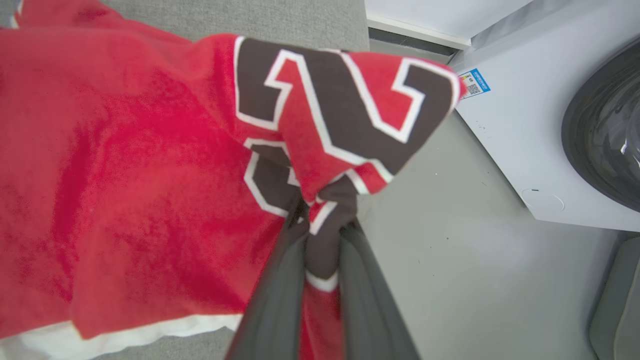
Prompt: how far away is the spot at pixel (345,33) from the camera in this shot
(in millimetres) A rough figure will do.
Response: about 208 millimeters

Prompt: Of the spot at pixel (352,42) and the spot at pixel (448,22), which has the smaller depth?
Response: the spot at pixel (352,42)

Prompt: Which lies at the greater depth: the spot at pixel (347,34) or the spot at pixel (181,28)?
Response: the spot at pixel (347,34)

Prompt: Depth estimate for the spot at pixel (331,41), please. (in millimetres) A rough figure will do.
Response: about 199 millimeters

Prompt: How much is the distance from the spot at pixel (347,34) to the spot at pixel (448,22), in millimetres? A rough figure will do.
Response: about 534 millimeters

